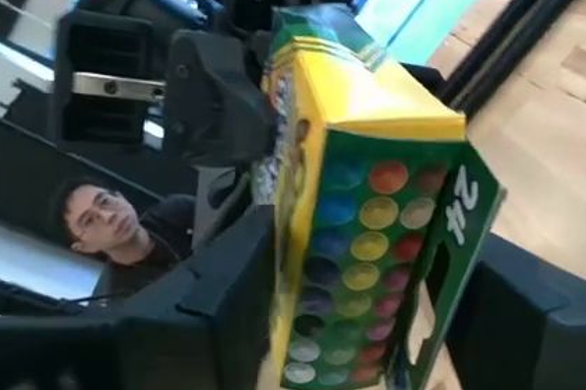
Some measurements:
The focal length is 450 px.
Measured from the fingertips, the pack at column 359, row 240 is 0.021m away.
